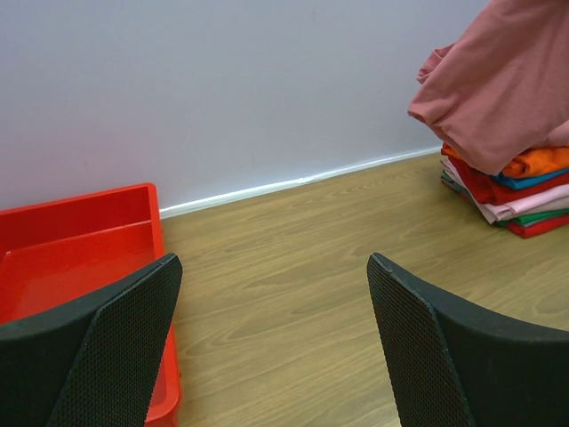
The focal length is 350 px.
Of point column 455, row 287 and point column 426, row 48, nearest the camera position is point column 455, row 287.
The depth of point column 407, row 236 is 62.8 cm.
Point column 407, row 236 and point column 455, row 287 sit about 12.9 cm from each other.
